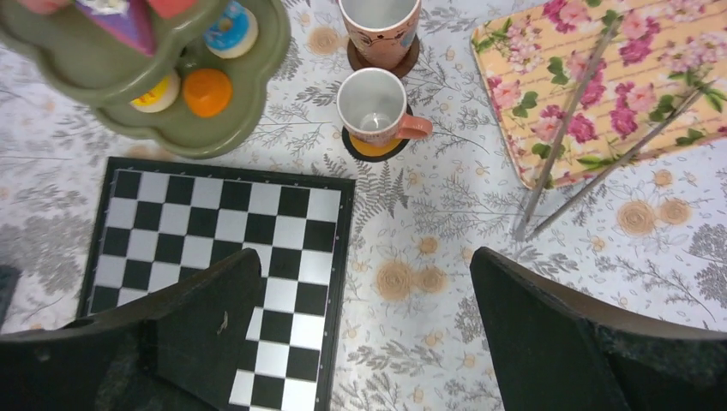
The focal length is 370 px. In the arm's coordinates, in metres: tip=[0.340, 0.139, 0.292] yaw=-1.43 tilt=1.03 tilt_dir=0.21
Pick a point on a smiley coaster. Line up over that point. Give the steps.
Smiley coaster: at (364, 151)
Spot straight below the gripper: (394, 263)
Error right in the image ≈ -0.034 m
Error up in the image ≈ 0.133 m
Image right, in the arm's axes = (cos(yaw), sin(yaw)) = (cos(-1.43), sin(-1.43)) = (0.140, -0.990)
Image up, in the arm's axes = (-sin(yaw), cos(yaw)) = (0.990, 0.140)
Move = error right × image right + error up × image up = -0.034 × (0.140, -0.990) + 0.133 × (0.990, 0.140) = (0.127, 0.052) m
Target = tip + move = (0.340, 0.139) + (0.127, 0.052) = (0.467, 0.191) m
Length of the move = √(0.127² + 0.052²) = 0.137 m
Already lined up (within 0.02 m)? 0.137 ≥ 0.02, so no
